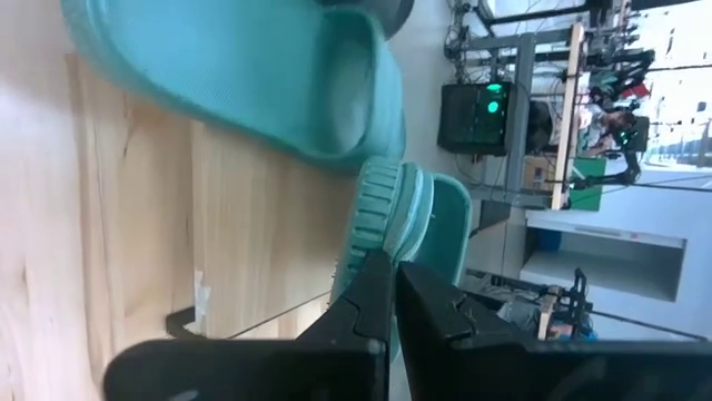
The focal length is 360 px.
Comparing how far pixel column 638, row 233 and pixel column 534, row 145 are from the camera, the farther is pixel column 638, row 233.
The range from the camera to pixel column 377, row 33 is 0.22 metres.
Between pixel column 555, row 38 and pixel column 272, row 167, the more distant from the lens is pixel column 555, row 38.
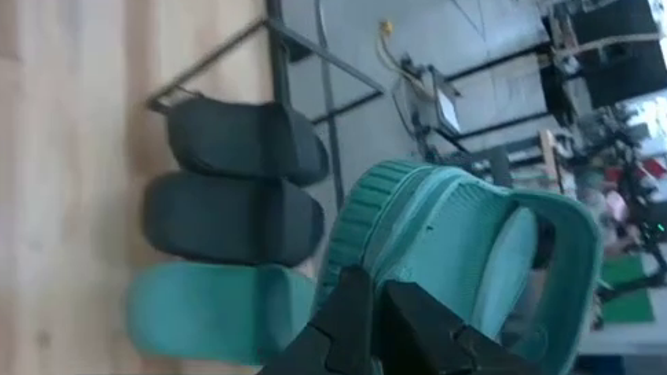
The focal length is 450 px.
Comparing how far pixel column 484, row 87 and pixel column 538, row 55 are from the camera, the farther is pixel column 484, row 87.
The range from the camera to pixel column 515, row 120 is 3.29 metres.
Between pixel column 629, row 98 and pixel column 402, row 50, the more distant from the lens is pixel column 402, row 50.
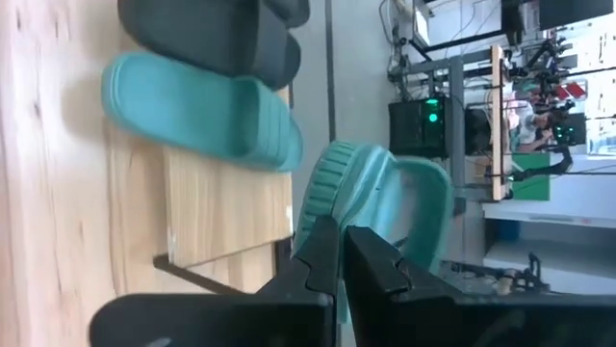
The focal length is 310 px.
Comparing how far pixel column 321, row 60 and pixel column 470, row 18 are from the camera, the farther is pixel column 470, row 18.
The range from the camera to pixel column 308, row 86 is 1.96 metres.
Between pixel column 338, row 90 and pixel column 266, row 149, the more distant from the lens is pixel column 338, row 90.
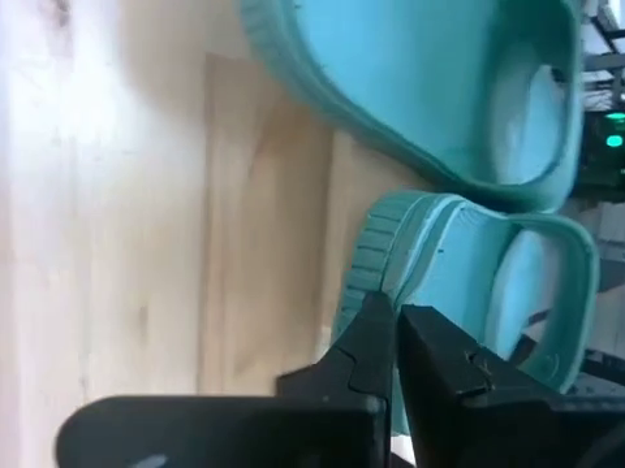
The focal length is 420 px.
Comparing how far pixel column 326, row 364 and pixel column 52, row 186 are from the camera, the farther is pixel column 52, row 186.
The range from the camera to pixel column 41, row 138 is 0.16 metres.
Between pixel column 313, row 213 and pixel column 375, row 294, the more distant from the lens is pixel column 313, row 213.
